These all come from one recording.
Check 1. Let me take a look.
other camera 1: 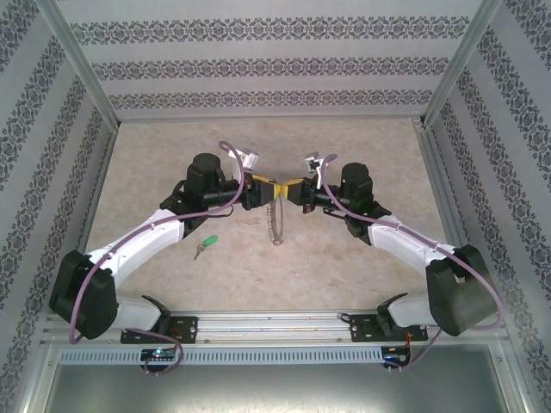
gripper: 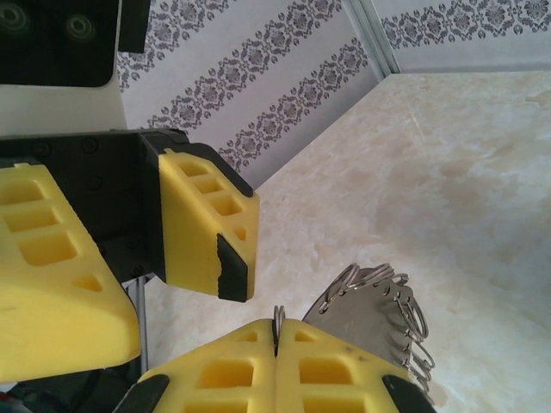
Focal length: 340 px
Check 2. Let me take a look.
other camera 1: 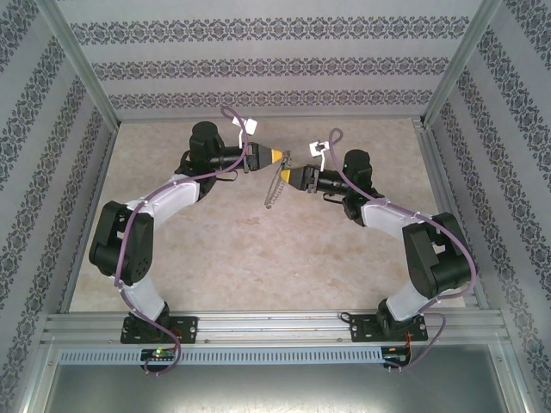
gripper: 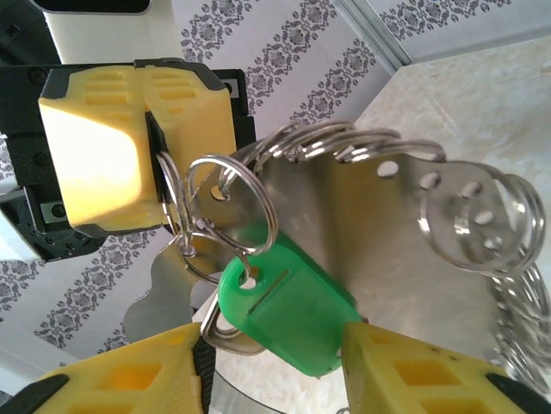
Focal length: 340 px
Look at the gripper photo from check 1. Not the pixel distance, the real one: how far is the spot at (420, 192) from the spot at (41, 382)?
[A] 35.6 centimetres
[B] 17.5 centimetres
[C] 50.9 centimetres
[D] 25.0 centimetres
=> C
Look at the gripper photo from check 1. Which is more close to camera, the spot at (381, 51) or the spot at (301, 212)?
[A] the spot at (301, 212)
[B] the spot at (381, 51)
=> A
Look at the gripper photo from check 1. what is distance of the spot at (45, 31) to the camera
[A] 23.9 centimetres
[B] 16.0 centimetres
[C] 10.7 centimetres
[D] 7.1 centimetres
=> C
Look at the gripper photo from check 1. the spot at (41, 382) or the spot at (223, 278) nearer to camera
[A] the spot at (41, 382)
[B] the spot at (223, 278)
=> B
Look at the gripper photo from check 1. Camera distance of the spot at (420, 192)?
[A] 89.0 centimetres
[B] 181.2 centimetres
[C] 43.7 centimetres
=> C
